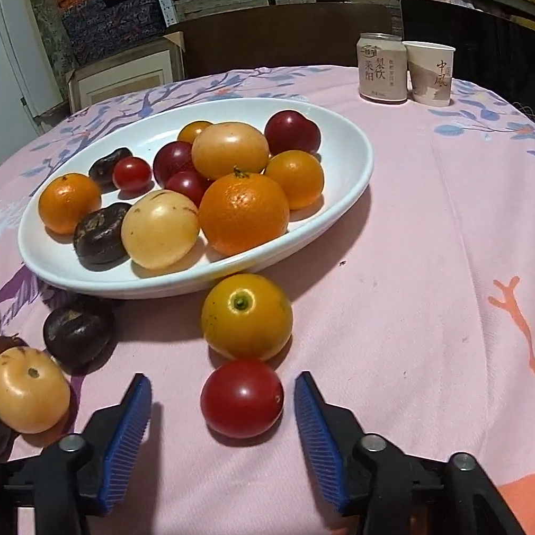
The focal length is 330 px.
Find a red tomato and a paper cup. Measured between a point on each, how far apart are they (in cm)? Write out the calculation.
Red tomato: at (243, 394), depth ≈ 10.5 cm
Paper cup: at (429, 62), depth ≈ 25.6 cm
Difference in the image plane ≈ 39.8 cm
Depth difference = 25.6 - 10.5 = 15.1 cm
Distance = √(difference in the image plane² + depth difference²) = √(39.8² + 15.1²) = 42.6 cm
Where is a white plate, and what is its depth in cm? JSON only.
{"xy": [347, 148], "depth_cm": 19.9}
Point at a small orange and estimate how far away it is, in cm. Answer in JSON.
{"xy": [70, 196], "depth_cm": 19.6}
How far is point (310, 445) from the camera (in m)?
0.094
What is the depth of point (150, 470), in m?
0.114
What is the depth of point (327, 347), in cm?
13.3
